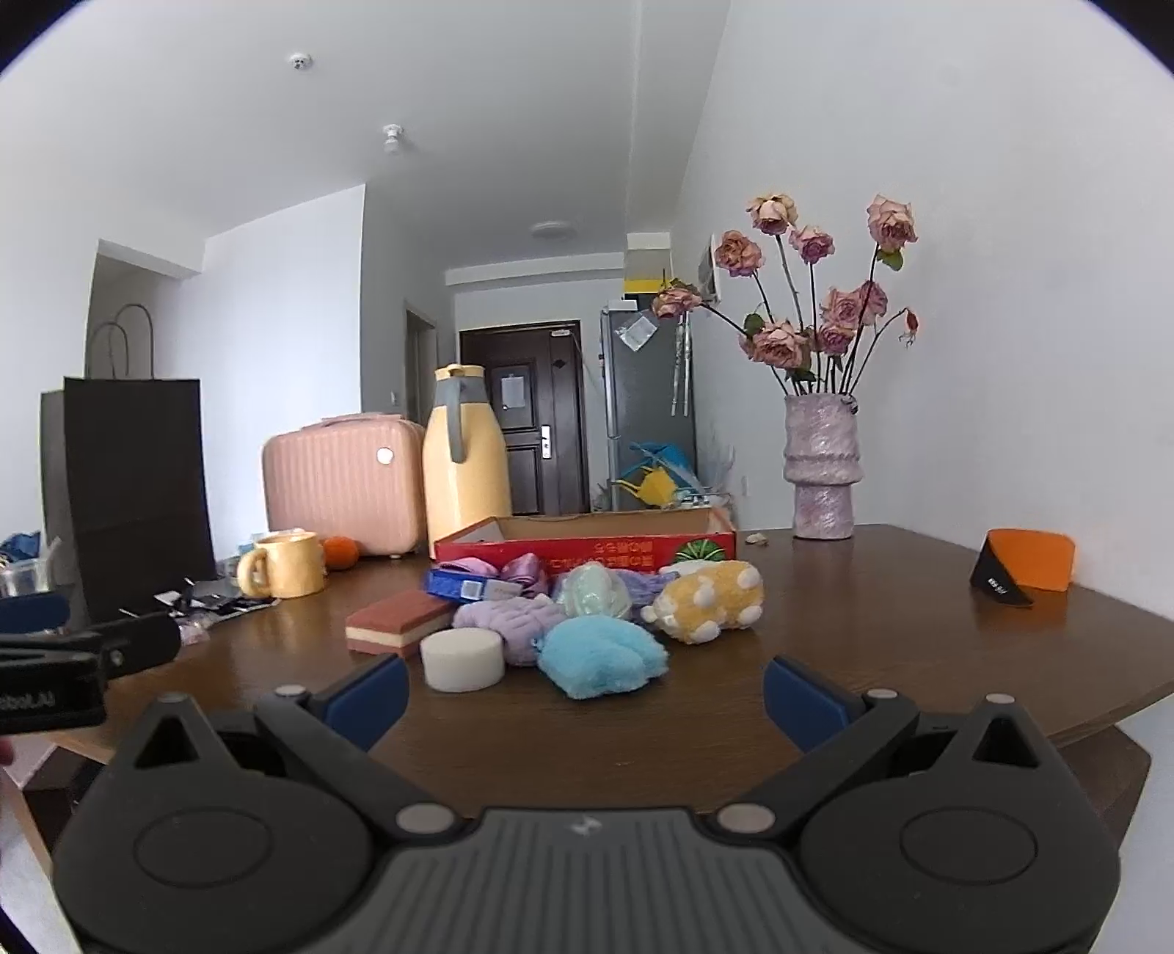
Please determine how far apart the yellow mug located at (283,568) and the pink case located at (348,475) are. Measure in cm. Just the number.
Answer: 25.6
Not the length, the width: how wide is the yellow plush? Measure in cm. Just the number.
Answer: 5.5
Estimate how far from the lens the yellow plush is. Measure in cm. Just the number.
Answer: 42.8
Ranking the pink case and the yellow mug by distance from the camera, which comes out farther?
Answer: pink case
